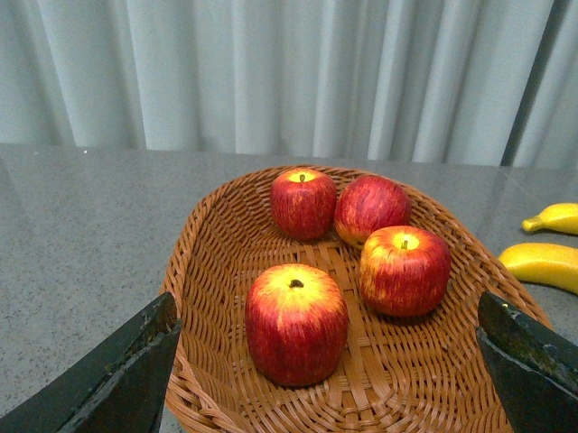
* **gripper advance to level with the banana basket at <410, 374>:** 8 centimeters
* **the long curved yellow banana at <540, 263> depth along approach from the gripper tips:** 20 centimeters
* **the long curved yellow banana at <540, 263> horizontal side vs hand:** right
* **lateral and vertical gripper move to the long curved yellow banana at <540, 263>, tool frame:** 23 centimeters to the right, then 14 centimeters down
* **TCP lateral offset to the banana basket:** 7 centimeters to the right
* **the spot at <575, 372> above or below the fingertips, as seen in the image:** below
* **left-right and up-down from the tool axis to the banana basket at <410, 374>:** 7 centimeters to the right, then 14 centimeters down
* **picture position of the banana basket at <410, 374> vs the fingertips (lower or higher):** lower
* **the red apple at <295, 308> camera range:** 21 centimeters
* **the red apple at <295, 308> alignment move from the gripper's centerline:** 0 centimeters to the left, then 8 centimeters down
